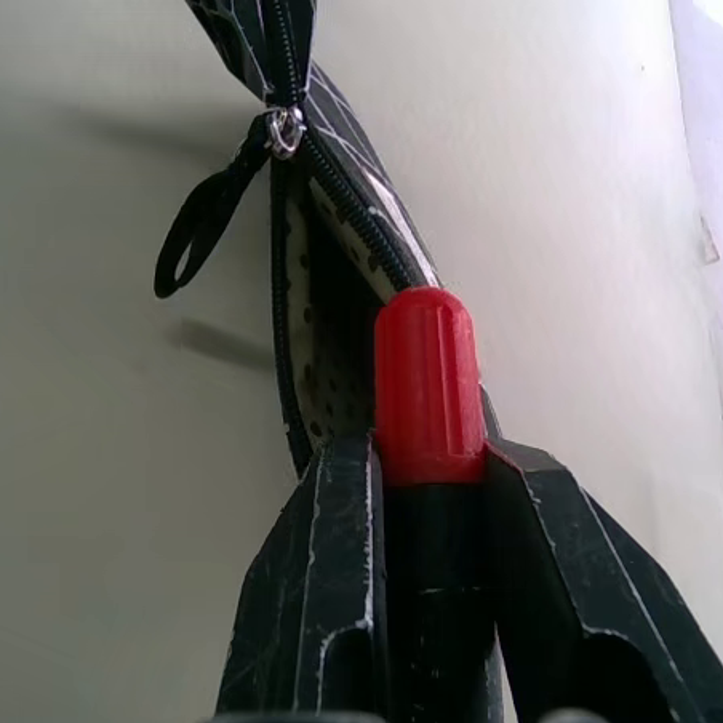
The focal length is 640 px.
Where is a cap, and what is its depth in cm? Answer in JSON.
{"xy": [429, 384], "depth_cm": 9.3}
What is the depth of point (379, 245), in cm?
12.1
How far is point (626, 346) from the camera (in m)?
0.294
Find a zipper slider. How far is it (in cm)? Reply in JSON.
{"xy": [287, 131], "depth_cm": 12.5}
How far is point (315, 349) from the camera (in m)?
0.131
